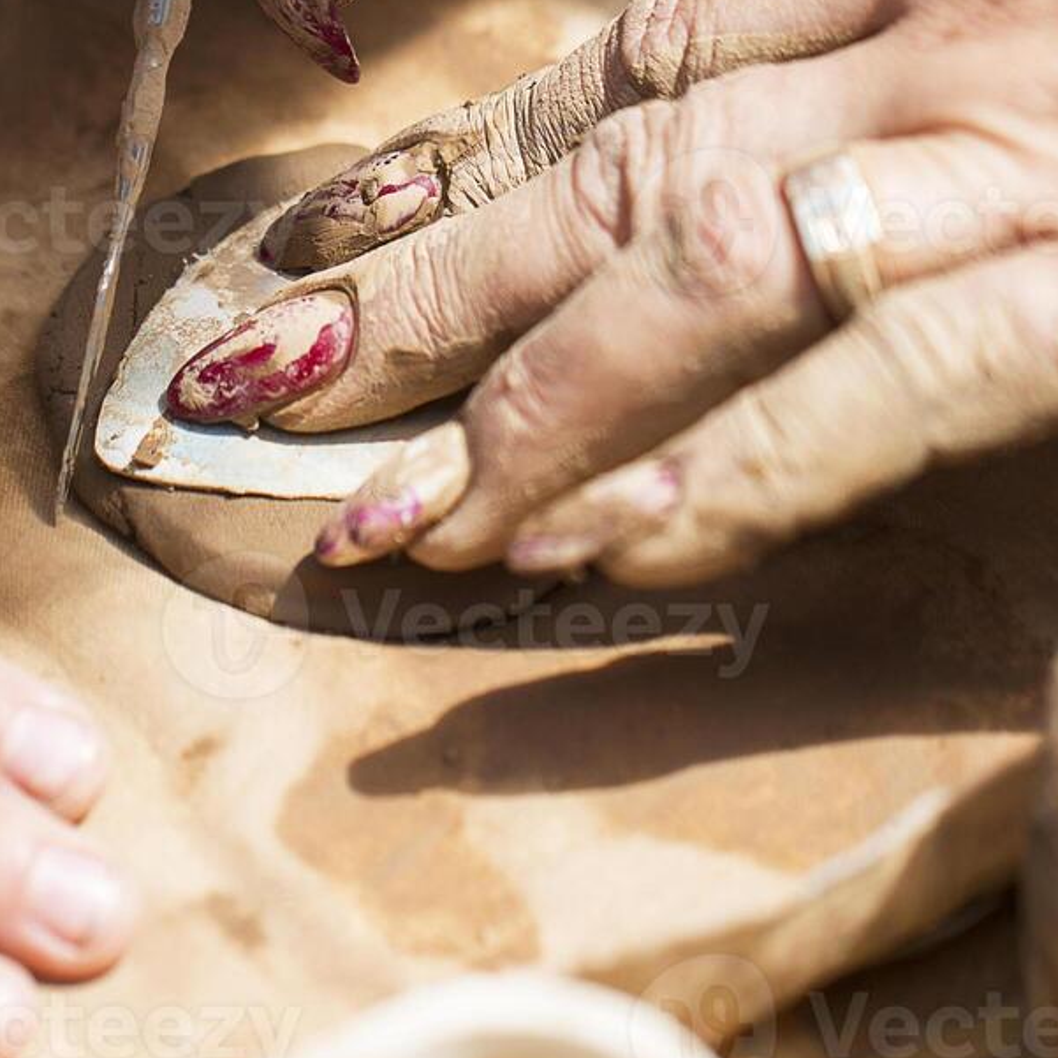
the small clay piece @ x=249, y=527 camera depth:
16.4 in
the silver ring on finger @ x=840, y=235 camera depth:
15.1 in
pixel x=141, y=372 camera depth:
17.2 in
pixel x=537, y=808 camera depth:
15.2 in
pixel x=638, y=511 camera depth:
14.6 in
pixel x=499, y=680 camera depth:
15.8 in
